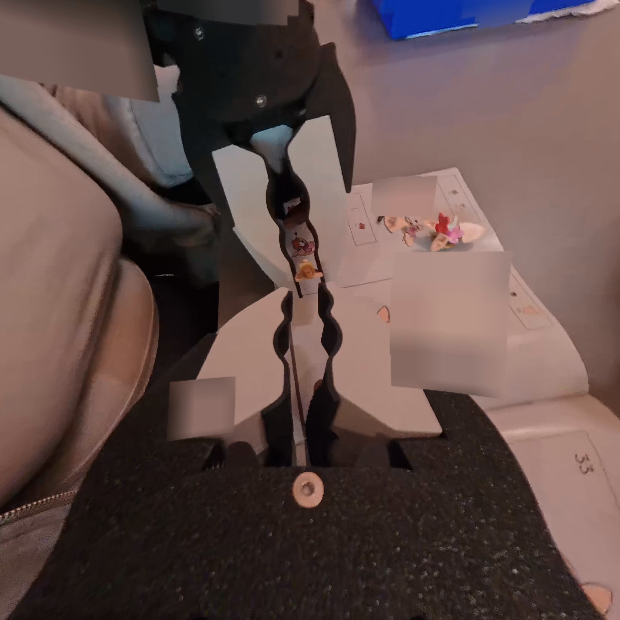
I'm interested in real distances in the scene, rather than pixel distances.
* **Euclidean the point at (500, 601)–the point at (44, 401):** 18.6 cm.
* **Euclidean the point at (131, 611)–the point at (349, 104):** 18.6 cm.
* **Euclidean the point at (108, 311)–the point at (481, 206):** 31.1 cm.
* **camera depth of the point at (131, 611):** 3.7 cm.
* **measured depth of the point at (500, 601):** 3.8 cm.
